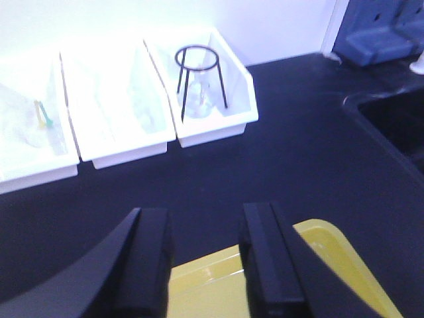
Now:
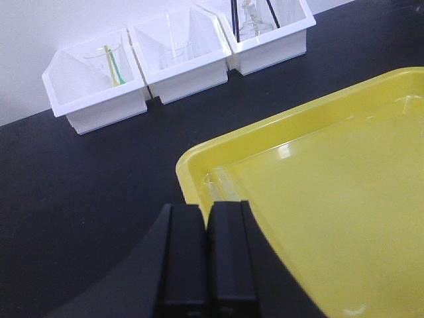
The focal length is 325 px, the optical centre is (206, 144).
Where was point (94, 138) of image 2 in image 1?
[15, 206]
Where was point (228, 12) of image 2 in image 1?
[178, 68]
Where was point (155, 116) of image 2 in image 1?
[86, 187]
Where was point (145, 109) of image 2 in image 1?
[76, 174]
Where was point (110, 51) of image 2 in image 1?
[40, 103]
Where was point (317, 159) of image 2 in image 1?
[234, 306]
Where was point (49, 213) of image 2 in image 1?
out of view
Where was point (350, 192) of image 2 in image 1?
out of view
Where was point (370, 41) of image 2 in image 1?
[298, 138]
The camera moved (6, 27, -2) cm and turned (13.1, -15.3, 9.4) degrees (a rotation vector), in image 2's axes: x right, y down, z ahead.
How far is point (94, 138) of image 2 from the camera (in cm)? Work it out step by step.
In image 1: (15, 206)
Lens distortion: small
Without the rotation = (15, 206) rotated by (-13.1, 15.3, -9.4) degrees = (126, 300)
Parallax in y = 300 - 138 = 162 px
Pixels from centre = 300 - 144 = 156 px
Depth = (focal length * move down - pixels from centre * move ahead) / parallax = (325 * 27 - 156 * (-2)) / 162 = (8775 - (-312)) / 162 = 9087 / 162 = 56.1 cm
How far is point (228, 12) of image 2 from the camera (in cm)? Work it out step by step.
In image 1: (178, 68)
Lens distortion: small
Without the rotation = (178, 68) rotated by (-13.1, 15.3, -9.4) degrees = (259, 142)
Parallax in y = 142 - 12 = 130 px
Pixels from centre = 142 - 144 = -2 px
Depth = (focal length * move down - pixels from centre * move ahead) / parallax = (325 * 27 - (-2) * (-2)) / 130 = (8775 - 4) / 130 = 8771 / 130 = 67.5 cm
